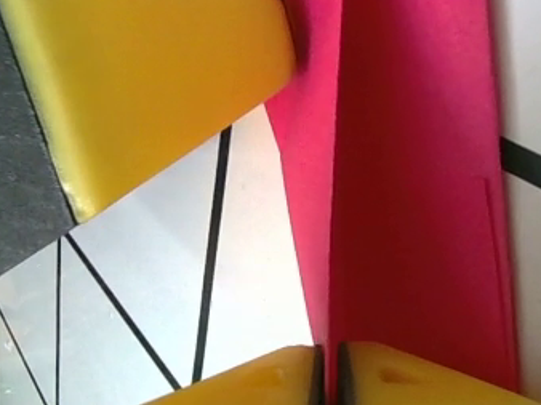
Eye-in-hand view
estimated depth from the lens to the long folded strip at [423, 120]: 8.7 cm.
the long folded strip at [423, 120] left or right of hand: Right.
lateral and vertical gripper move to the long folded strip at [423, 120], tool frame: 1.2 cm to the right, 3.6 cm up.
